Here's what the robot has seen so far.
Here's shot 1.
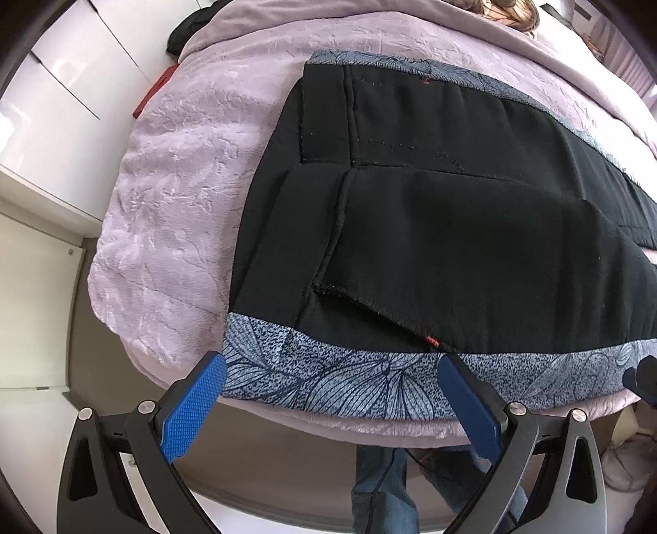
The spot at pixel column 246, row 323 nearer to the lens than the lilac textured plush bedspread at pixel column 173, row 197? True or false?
true
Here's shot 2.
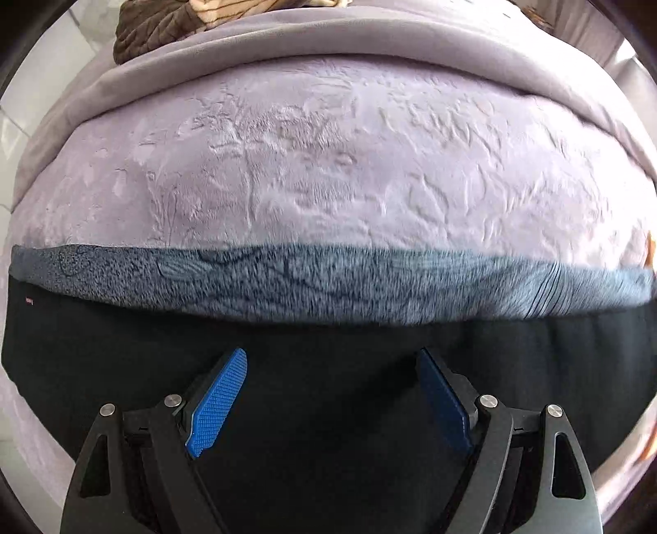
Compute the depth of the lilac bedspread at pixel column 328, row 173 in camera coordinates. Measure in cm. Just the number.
13.0
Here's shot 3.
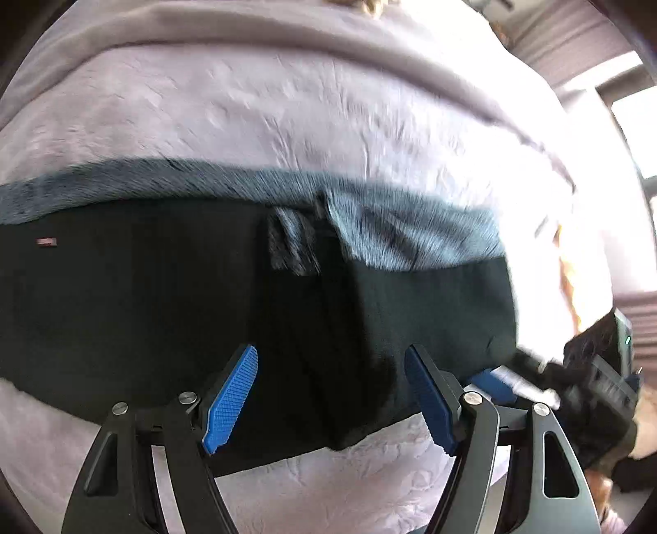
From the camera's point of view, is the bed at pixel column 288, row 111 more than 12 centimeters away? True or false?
true
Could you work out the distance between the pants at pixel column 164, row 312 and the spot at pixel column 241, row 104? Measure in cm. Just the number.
18.2
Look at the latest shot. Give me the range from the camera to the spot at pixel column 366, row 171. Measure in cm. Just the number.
20.7
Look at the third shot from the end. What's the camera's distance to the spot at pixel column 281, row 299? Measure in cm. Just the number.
15.7
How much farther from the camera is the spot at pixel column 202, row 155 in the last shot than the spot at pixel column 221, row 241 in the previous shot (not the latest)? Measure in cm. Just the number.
3.1
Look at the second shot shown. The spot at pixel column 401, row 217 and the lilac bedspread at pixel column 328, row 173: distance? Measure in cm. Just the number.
4.6
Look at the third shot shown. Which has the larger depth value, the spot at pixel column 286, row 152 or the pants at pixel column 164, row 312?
spot at pixel column 286, row 152
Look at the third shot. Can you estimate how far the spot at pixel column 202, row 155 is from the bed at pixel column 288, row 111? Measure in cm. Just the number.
8.5
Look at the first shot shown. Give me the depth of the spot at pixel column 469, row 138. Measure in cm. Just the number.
17.7
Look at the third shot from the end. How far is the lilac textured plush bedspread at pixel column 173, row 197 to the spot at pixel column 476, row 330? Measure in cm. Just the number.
27.5
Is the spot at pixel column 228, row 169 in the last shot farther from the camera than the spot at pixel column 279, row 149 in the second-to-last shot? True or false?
true
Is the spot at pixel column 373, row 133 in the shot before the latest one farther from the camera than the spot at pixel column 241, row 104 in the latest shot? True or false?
false
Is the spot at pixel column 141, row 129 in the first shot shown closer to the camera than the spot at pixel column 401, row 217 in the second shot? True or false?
false
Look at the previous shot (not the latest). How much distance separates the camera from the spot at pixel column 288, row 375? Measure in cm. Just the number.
12.4
